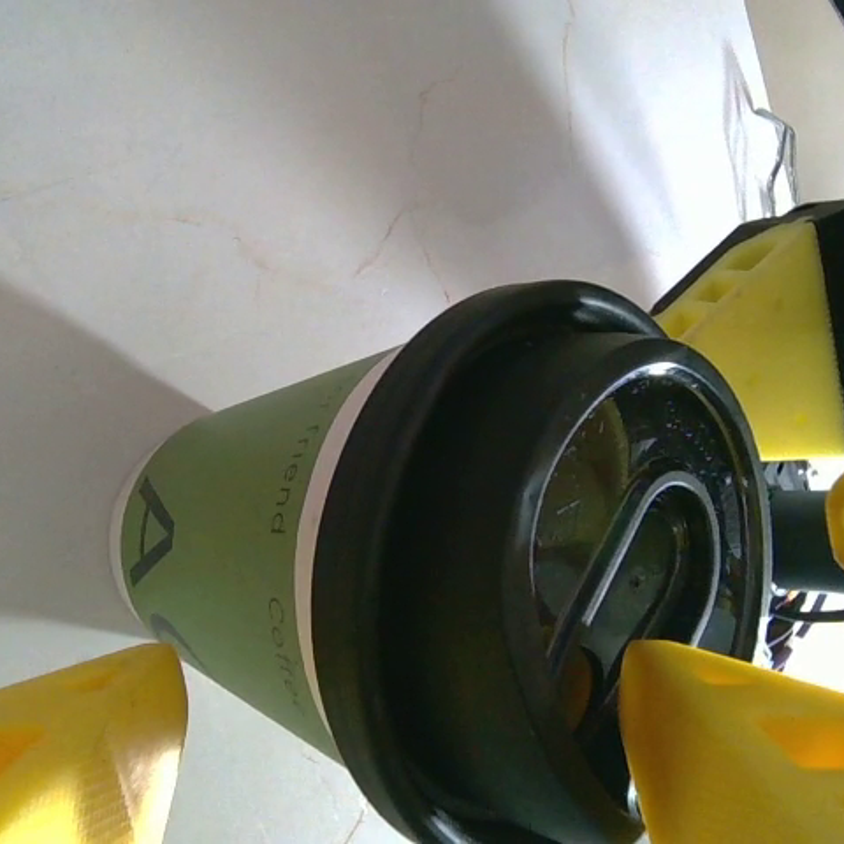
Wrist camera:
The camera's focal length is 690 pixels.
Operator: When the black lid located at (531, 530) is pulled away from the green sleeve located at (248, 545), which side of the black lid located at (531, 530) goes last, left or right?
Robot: left
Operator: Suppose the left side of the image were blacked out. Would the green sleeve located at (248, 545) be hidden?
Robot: yes
